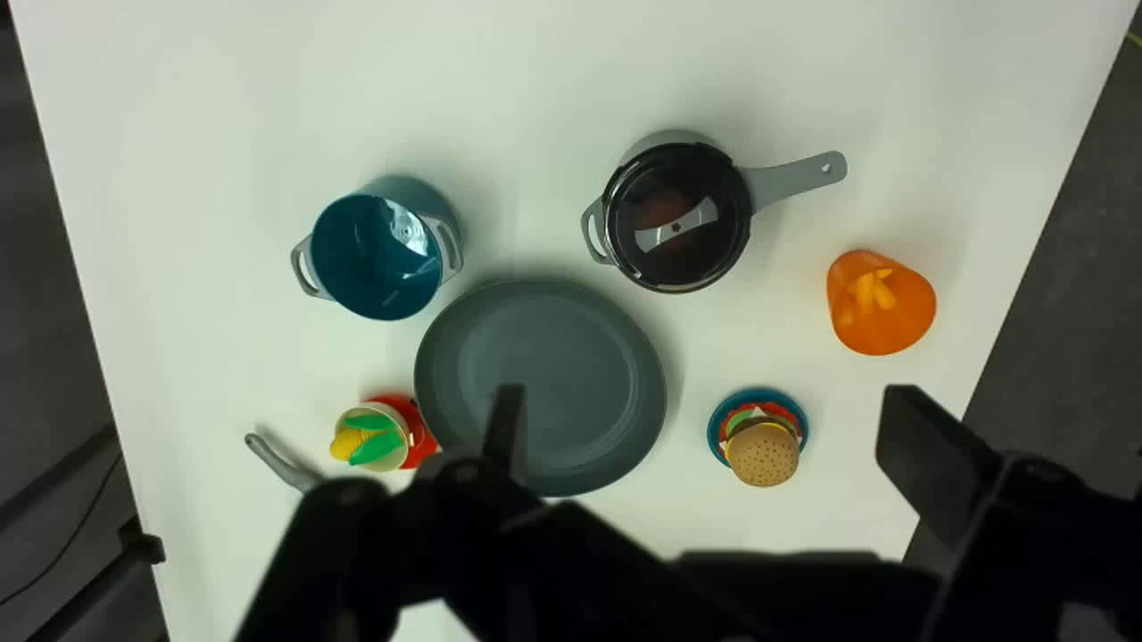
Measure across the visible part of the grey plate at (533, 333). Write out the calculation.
True span ~ 25.1 cm
Edges: (429, 329), (657, 435)
Span in pixels = sqrt((657 - 429)**2 + (435 - 329)**2) = 251 px
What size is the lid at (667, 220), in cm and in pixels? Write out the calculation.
True span ~ 11.1 cm
Edges: (609, 241), (748, 192)
Span in pixels = sqrt((748 - 609)**2 + (241 - 192)**2) = 147 px
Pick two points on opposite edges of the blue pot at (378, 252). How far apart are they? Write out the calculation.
True span ~ 13.3 cm
Edges: (331, 300), (439, 193)
Span in pixels = sqrt((439 - 331)**2 + (300 - 193)**2) = 152 px
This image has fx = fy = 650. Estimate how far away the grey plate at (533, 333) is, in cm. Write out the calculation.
Depth = focal length * true span / span in pixels = 650 * 25.1 / 251 = 65.0 cm
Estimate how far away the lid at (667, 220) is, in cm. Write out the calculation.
Depth = focal length * true span / span in pixels = 650 * 11.1 / 147 = 49.1 cm
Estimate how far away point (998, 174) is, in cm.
54.3
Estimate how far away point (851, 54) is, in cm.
51.8
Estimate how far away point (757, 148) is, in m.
0.557
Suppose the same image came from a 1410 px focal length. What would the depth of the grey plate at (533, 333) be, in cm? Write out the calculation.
Depth = focal length * true span / span in pixels = 1410 * 25.1 / 251 = 141.0 cm
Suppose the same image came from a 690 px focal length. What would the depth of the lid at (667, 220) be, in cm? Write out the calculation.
Depth = focal length * true span / span in pixels = 690 * 11.1 / 147 = 52.1 cm
